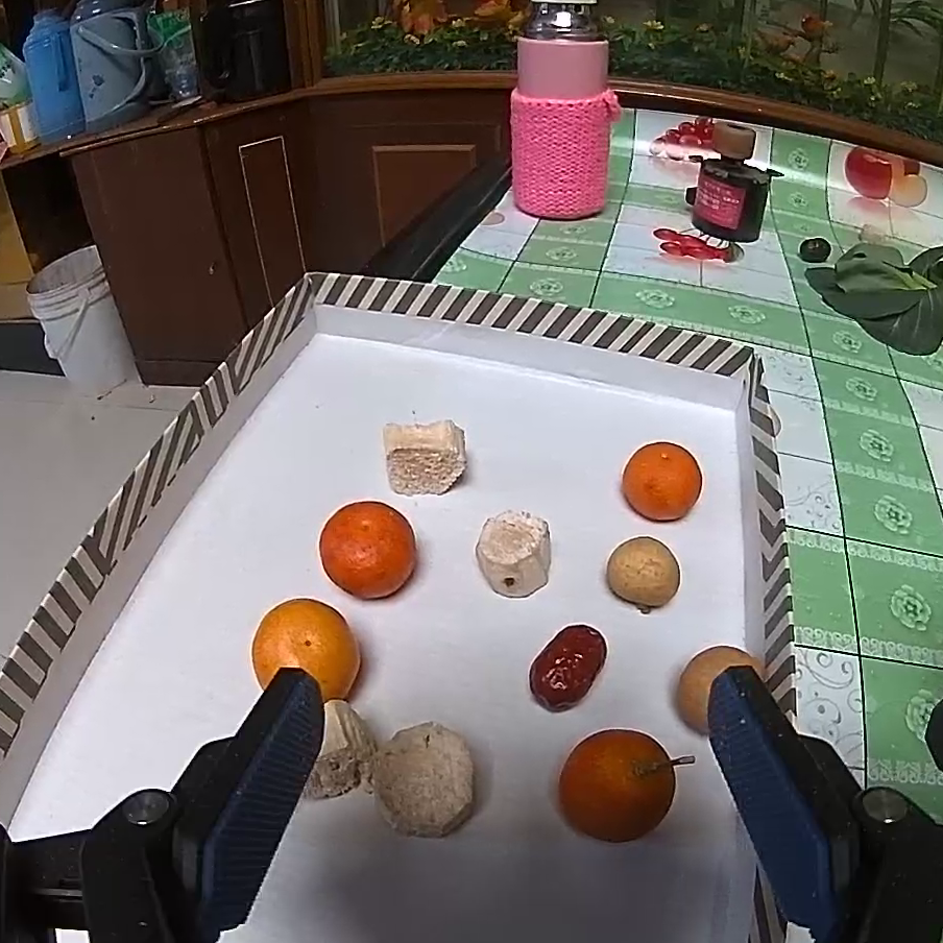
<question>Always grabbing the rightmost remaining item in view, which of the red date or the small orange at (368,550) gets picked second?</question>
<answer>the small orange</answer>
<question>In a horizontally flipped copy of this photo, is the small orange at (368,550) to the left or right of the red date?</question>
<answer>right</answer>
